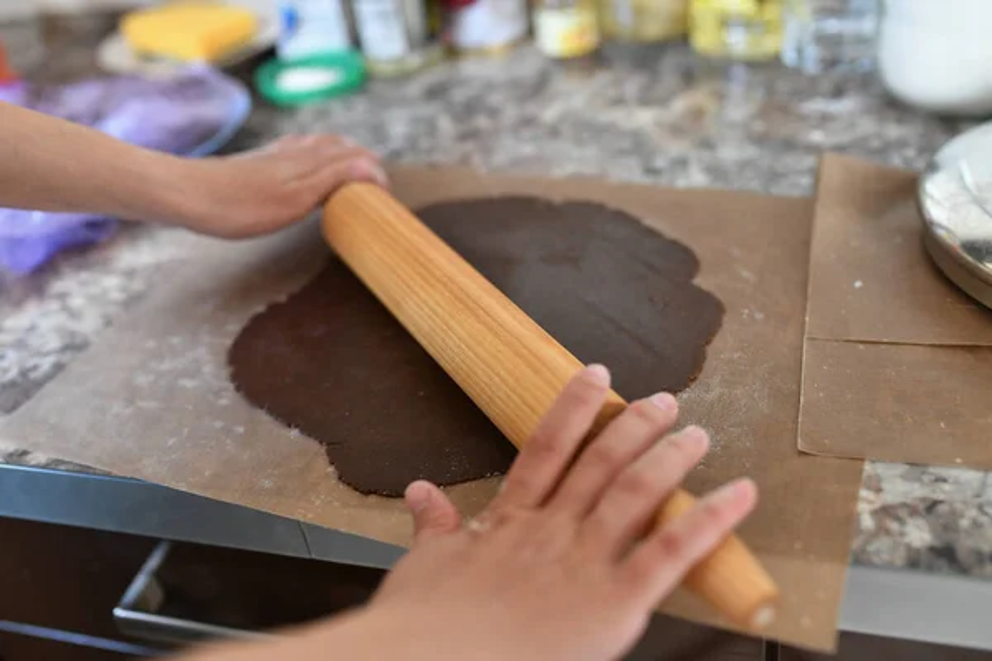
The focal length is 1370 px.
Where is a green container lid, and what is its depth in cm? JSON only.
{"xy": [311, 78], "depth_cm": 123.7}
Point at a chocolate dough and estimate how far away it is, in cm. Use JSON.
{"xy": [415, 399], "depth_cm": 83.2}
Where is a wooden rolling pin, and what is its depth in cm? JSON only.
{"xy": [501, 359], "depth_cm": 78.4}
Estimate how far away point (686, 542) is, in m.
0.660
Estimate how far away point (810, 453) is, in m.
0.755
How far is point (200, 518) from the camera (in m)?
0.803
